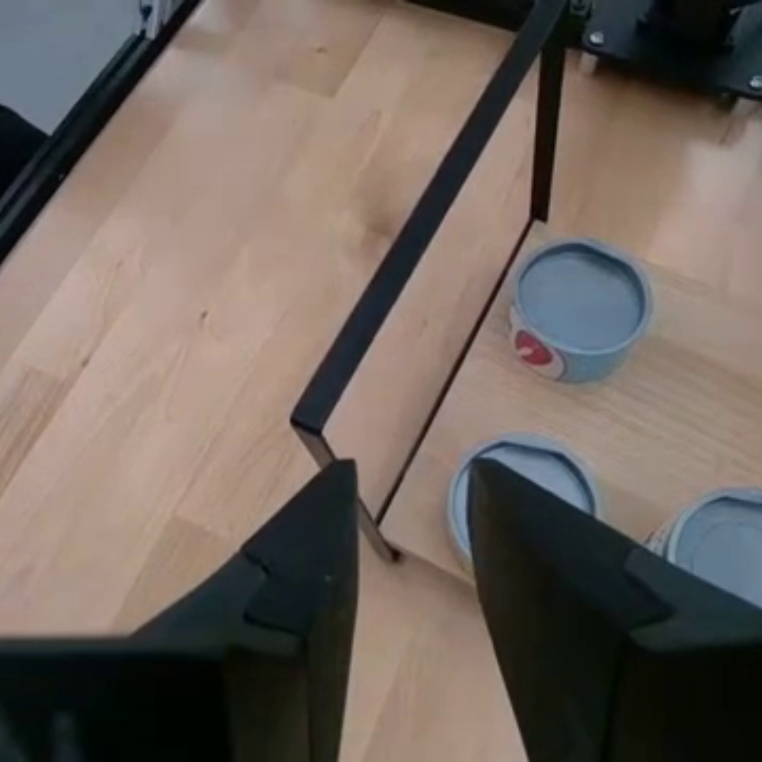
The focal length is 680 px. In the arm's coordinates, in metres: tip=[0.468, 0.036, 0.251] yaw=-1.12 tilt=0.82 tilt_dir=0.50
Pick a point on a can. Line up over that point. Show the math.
Can: pixel (746, 540)
Spot straight below the gripper: (404, 644)
Gap right in the picture ≈ 0.128 m
Gap up in the picture ≈ 0.028 m
Picture right, in the arm's axes = (cos(yaw), sin(yaw)) = (cos(-1.12), sin(-1.12)) = (0.436, -0.900)
Picture up, in the arm's axes = (-sin(yaw), cos(yaw)) = (0.900, 0.436)
Move = gap right × picture right + gap up × picture up = 0.128 × (0.436, -0.900) + 0.028 × (0.900, 0.436) = (0.081, -0.103) m
Goal = tip + move = (0.468, 0.036) + (0.081, -0.103) = (0.549, -0.067) m
Distance to move = √(0.081² + (-0.103)²) = 0.131 m
Lined up already (within 0.02 m)? 0.131 ≥ 0.02, so no
